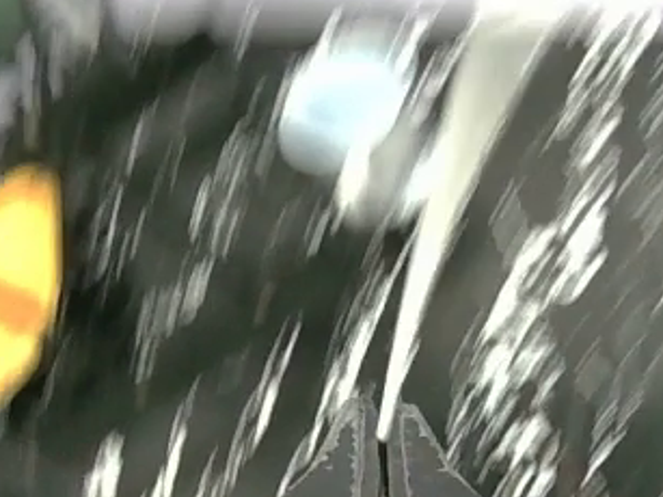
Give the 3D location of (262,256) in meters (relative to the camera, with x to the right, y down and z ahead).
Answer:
(-0.051, 0.006, 0.642)

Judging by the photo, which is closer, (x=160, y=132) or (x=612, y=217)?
(x=612, y=217)

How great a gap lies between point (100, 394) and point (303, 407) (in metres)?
0.175

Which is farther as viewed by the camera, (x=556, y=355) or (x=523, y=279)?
(x=523, y=279)

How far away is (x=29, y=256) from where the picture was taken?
0.668m

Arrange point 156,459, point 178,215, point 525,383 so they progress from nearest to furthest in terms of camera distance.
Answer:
point 525,383, point 156,459, point 178,215

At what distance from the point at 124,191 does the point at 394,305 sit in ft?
0.949

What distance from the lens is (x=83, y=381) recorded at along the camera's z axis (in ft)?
2.157

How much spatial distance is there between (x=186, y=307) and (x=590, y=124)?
32.4 centimetres

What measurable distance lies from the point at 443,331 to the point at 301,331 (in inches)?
4.16

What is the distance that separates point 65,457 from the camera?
0.629 m

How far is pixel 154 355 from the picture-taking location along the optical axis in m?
0.640

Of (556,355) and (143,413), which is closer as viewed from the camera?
(556,355)

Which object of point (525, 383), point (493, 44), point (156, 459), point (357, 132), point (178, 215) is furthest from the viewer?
point (178, 215)

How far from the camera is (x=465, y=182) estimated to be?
597mm

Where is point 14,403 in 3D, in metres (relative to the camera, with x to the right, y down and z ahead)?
(-0.249, 0.122, 0.676)

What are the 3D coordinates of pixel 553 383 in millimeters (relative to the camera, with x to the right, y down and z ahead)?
(134, 81, 498)

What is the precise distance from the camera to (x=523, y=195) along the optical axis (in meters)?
0.572

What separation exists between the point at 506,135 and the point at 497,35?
0.312ft

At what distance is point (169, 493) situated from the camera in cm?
57.5

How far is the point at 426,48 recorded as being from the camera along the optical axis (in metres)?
0.676

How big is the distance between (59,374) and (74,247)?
11.8cm

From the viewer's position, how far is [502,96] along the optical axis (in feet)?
2.038
